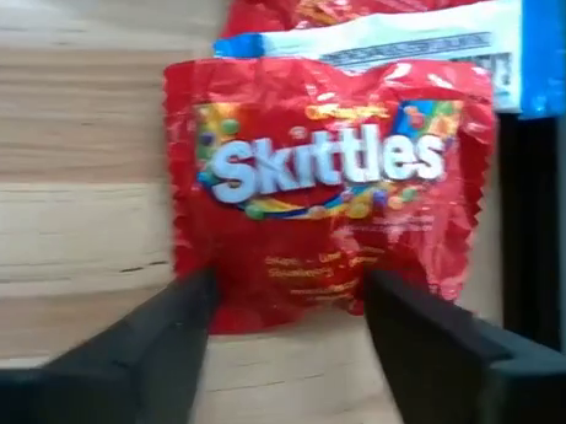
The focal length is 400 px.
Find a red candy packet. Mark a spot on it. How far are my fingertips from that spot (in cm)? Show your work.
Where the fingertips would meet: pixel (291, 284), depth ≈ 10.9 cm
Red candy packet: pixel (328, 160), depth ≈ 8.5 cm
Ahead = object depth - fingertip depth = 8.5 - 10.9 = -2.4 cm
Right of the fingertips ≈ 0.6 cm
Down from the fingertips ≈ -3.0 cm
Distance = √(ahead² + right² + down²) = √((-2.4)² + 0.6² + (-3.0)²) = 3.9 cm
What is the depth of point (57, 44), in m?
0.094
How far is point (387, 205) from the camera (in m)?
0.089
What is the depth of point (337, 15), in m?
0.096
